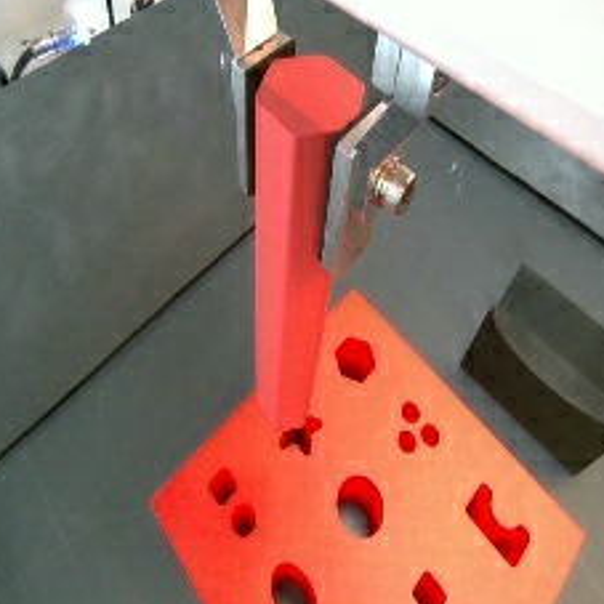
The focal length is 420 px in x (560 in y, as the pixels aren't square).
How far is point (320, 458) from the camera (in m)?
0.333
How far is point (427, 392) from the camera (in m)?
0.359
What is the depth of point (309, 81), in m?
0.132
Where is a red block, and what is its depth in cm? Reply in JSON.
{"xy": [302, 105], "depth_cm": 12.6}
